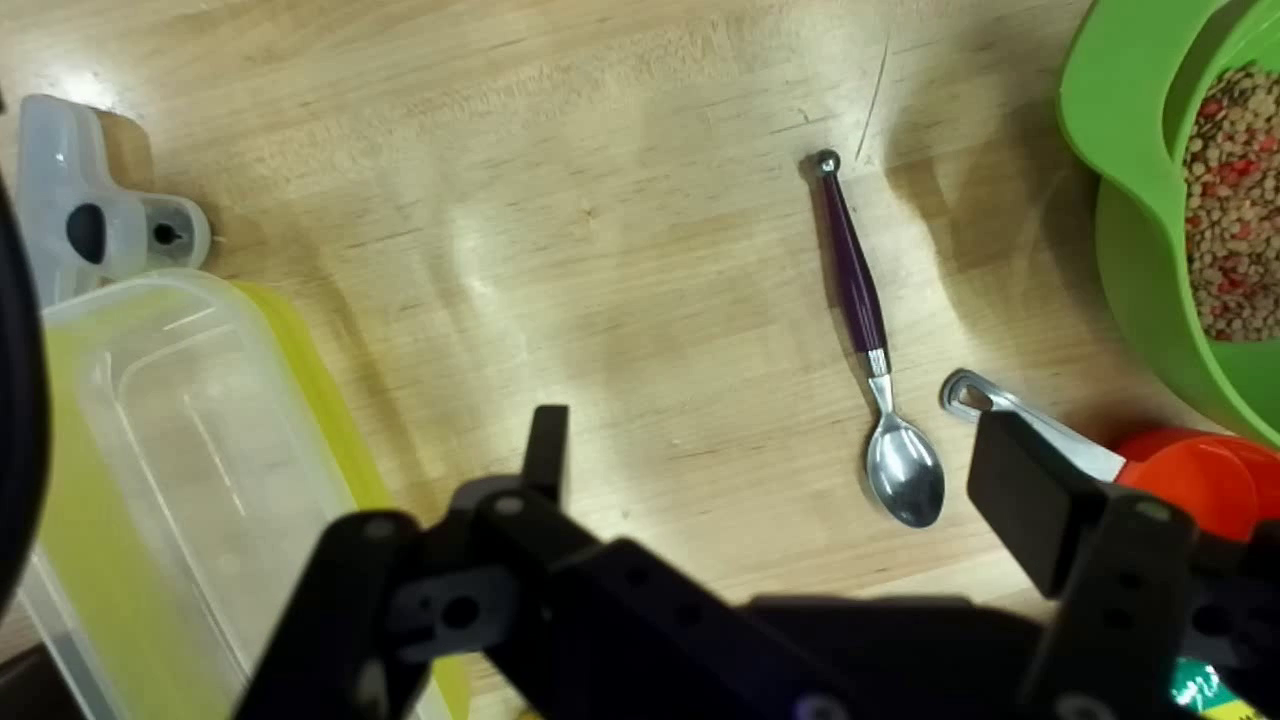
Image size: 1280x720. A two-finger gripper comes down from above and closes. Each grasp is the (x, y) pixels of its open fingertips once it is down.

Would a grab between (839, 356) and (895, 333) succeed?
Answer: Yes

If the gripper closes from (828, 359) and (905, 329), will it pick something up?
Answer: Yes

